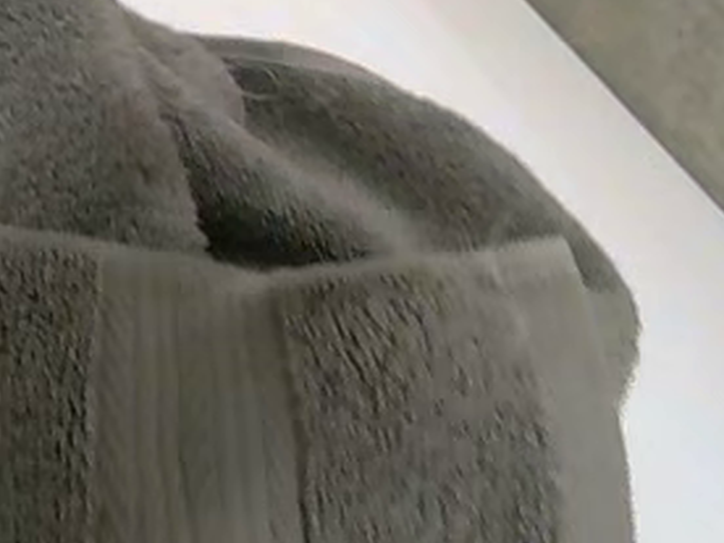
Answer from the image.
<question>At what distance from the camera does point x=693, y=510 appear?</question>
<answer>Close to 46.4 cm.</answer>
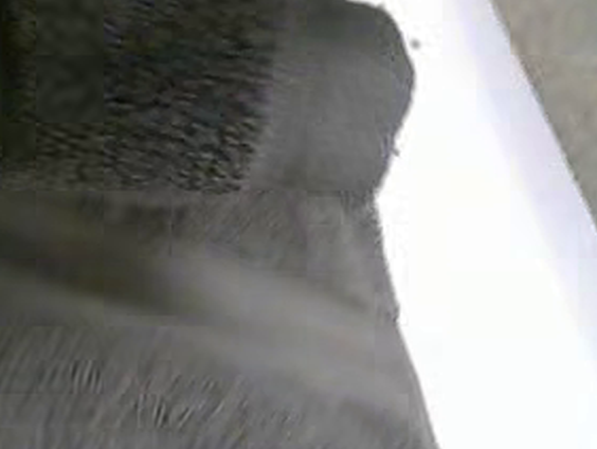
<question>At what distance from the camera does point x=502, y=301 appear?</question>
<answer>Close to 42.7 cm.</answer>
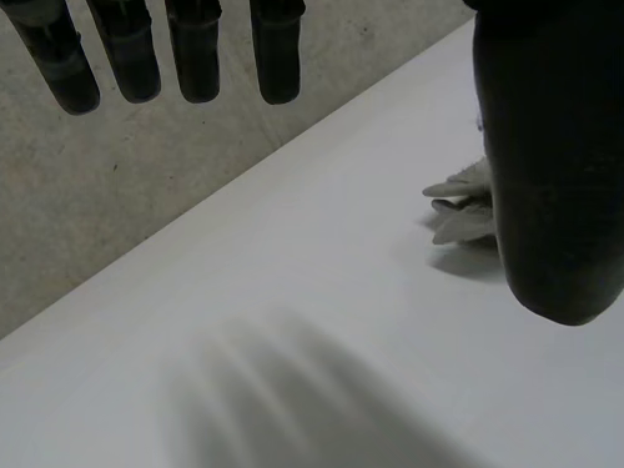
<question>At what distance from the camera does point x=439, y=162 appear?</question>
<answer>Close to 41.2 cm.</answer>
